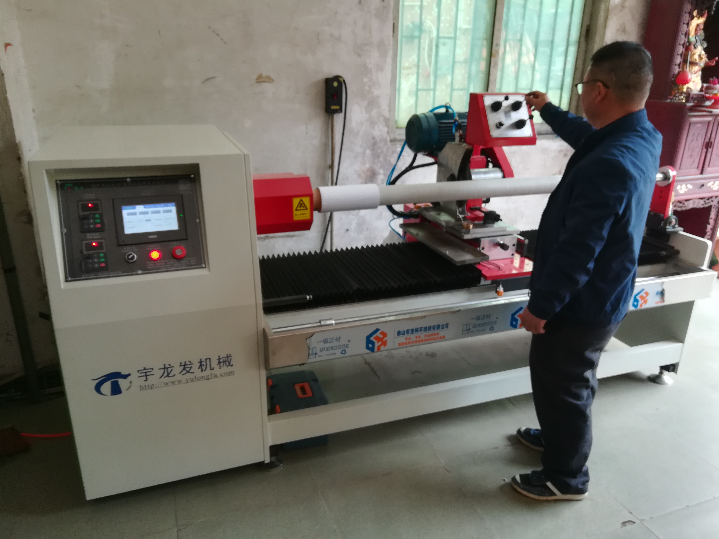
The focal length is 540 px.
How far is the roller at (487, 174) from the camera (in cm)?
238.6
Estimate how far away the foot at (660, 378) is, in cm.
270.5
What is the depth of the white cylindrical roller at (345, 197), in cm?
209.9
